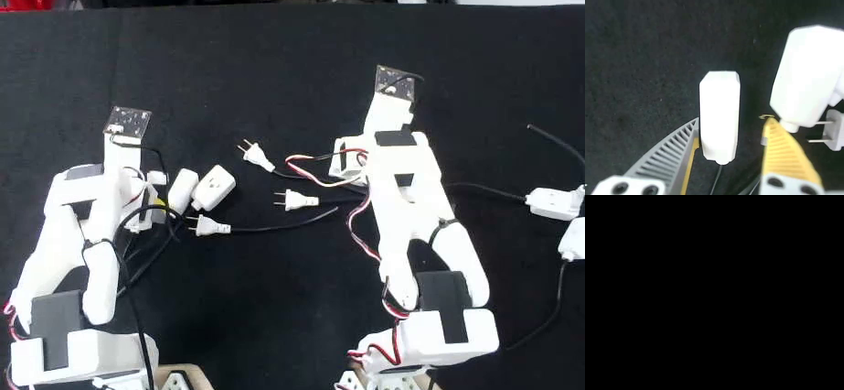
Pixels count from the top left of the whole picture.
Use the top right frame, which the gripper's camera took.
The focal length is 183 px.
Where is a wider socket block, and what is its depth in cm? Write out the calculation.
Location: (807, 81)
Opposite edges: (801, 126), (819, 26)
Span in pixels = sqrt((819 - 801)^2 + (126 - 26)^2) = 102 px
Physical span ≈ 5.1 cm
Depth = focal length * physical span / span in pixels = 183 * 5.1 / 102 = 9.2 cm
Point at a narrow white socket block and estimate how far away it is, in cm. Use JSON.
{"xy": [718, 114], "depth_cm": 9.9}
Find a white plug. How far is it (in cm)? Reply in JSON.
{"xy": [835, 131], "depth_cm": 11.6}
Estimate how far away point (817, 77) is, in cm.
9.2
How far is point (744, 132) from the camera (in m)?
0.130
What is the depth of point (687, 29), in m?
0.114
